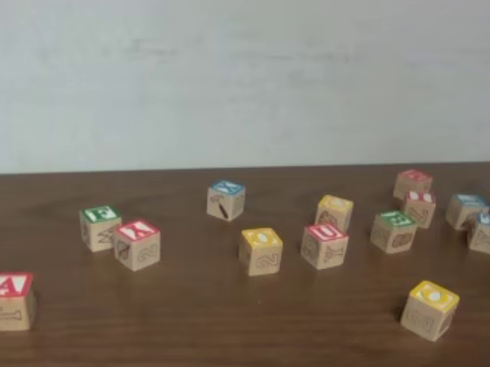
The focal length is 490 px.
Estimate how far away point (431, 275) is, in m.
0.453
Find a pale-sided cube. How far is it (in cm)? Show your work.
Location: (8, 298)
Endpoints: (9, 274), (9, 329)
Apparent span = 329 - 274 = 55 px
Physical span ~ 4.0 cm
Depth = focal length * physical span / apparent span = 490 * 4.0 / 55 = 35.6 cm
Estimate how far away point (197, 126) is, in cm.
61.1
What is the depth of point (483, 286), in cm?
44.4
